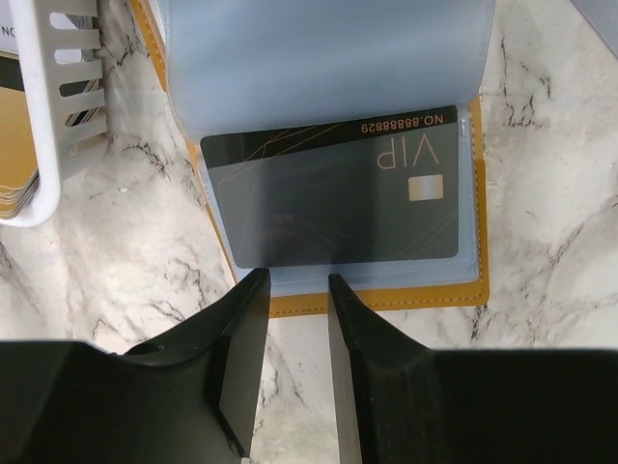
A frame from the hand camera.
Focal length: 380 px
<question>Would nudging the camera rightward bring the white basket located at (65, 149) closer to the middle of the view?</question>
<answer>No</answer>
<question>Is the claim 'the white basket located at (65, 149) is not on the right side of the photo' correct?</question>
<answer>Yes</answer>
